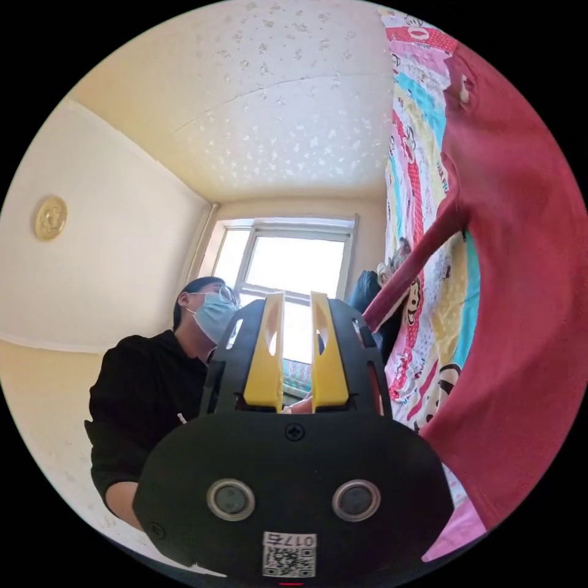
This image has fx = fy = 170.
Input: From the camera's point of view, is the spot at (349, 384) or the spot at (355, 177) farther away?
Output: the spot at (355, 177)
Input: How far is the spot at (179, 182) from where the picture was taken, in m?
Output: 1.67 m
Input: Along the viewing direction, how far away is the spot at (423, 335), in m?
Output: 0.38 m
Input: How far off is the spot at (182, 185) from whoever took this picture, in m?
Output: 1.74 m
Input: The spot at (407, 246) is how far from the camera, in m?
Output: 0.60 m
